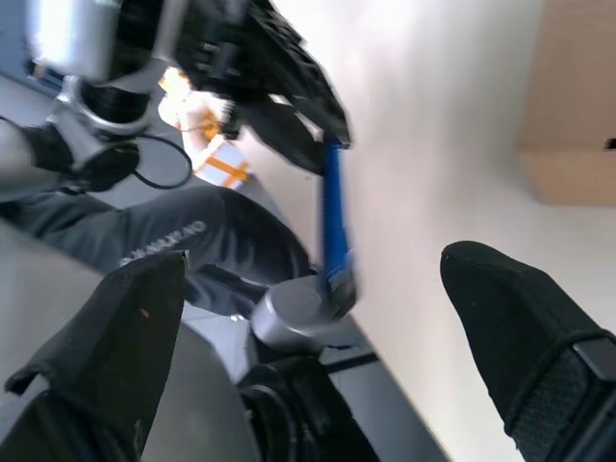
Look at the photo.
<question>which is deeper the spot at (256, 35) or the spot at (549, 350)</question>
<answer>the spot at (256, 35)</answer>
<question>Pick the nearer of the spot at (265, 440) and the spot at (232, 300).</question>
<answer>the spot at (265, 440)</answer>
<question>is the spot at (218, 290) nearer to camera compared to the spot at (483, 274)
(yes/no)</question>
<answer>no</answer>
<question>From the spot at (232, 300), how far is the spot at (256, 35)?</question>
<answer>29.5 inches</answer>
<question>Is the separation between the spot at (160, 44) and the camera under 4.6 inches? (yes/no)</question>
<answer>no</answer>
